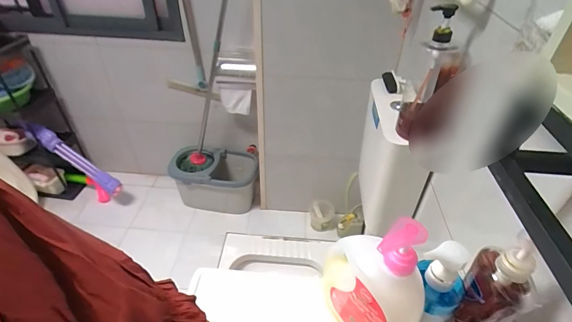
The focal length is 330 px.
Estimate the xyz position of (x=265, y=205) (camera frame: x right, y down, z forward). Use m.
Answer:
(-0.111, 0.241, 1.796)

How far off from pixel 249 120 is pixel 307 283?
1146mm

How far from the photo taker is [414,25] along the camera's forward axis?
3.354ft

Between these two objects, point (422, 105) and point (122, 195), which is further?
point (122, 195)

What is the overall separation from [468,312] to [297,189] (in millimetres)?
1270

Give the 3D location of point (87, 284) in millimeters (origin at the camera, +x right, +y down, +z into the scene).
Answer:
(-131, 81, 218)

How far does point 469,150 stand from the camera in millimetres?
749

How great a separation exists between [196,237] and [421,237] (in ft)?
4.842

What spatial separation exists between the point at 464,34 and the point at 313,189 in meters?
1.108

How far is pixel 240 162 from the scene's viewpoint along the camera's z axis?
5.893 ft

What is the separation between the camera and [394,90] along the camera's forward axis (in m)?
0.976

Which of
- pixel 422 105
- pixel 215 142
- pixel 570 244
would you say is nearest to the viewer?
pixel 570 244

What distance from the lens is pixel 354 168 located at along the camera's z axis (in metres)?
1.520

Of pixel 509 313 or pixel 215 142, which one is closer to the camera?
pixel 509 313

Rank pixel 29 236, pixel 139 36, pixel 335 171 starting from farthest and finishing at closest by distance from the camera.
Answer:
1. pixel 335 171
2. pixel 139 36
3. pixel 29 236

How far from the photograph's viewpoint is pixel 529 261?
374 mm

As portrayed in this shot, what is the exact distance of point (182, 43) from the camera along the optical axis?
54.64 inches

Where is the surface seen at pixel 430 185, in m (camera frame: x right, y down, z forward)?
(0.362, 0.061, 0.828)

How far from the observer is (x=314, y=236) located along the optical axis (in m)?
1.638

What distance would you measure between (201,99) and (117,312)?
57.49 inches

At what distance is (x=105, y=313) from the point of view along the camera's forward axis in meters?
0.226

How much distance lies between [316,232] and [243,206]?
401mm

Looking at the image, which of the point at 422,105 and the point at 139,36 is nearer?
the point at 422,105
